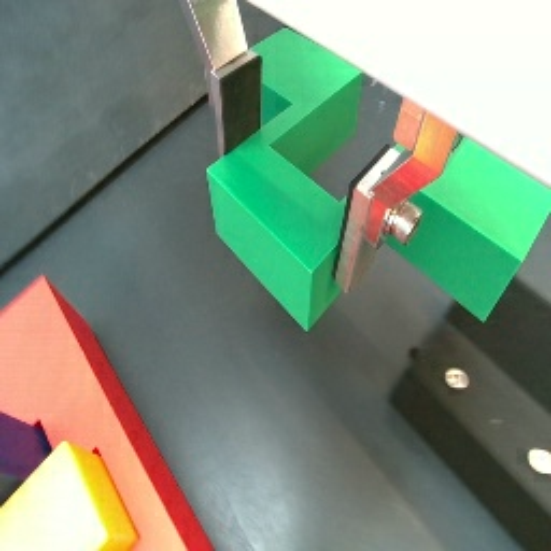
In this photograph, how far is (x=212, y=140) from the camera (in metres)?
0.324

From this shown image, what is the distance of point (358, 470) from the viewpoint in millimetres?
198

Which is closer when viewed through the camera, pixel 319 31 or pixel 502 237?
pixel 319 31

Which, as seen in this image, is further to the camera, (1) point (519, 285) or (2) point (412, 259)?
(1) point (519, 285)

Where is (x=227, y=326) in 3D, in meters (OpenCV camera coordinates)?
(-0.030, 0.026, 0.243)

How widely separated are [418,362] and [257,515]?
0.121 m

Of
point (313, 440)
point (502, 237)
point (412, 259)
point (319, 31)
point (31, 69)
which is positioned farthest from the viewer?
point (31, 69)

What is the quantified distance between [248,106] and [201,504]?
0.559 feet

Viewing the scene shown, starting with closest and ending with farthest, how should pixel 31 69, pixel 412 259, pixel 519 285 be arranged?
pixel 412 259 → pixel 519 285 → pixel 31 69

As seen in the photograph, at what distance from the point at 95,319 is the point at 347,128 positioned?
211 mm

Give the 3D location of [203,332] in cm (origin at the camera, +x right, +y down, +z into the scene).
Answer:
(-4.7, 2.9, 24.3)

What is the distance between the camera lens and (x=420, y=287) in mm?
242

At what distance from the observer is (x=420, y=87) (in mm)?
64

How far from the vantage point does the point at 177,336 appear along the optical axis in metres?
0.243

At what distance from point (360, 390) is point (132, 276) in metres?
0.184

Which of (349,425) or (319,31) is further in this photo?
(349,425)

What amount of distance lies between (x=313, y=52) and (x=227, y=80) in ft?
0.309

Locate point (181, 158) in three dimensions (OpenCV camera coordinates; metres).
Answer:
(-0.082, -0.085, 0.318)

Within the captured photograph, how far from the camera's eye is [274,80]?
0.677ft

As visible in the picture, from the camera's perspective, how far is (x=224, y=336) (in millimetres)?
240

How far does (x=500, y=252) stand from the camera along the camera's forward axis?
0.140 meters

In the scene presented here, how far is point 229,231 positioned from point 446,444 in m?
0.154

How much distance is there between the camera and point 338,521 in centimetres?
18.8
